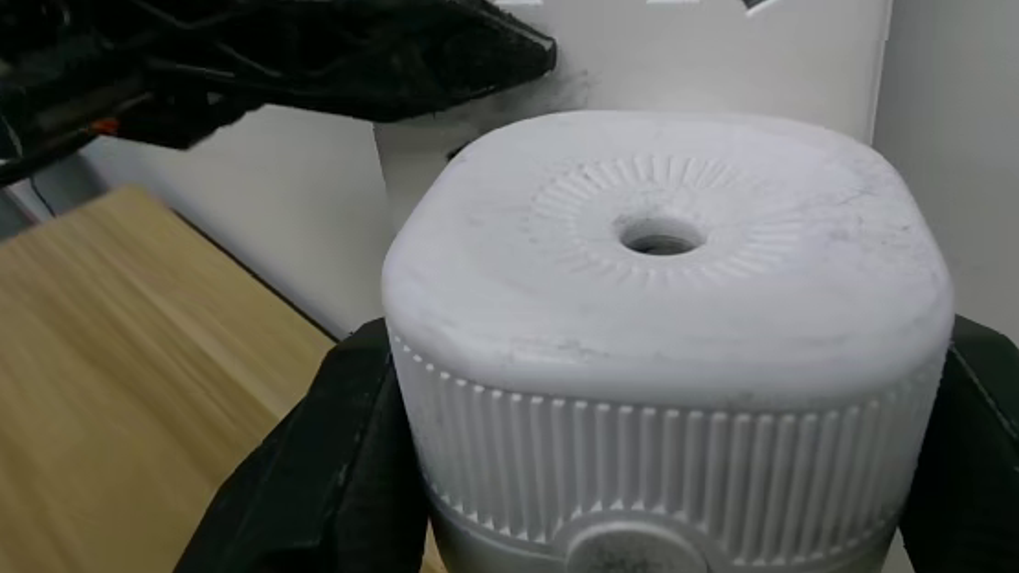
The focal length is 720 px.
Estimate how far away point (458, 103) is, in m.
0.120
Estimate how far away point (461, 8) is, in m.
0.112
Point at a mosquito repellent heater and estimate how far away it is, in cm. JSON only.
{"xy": [665, 357], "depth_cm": 5.9}
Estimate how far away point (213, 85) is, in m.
0.123
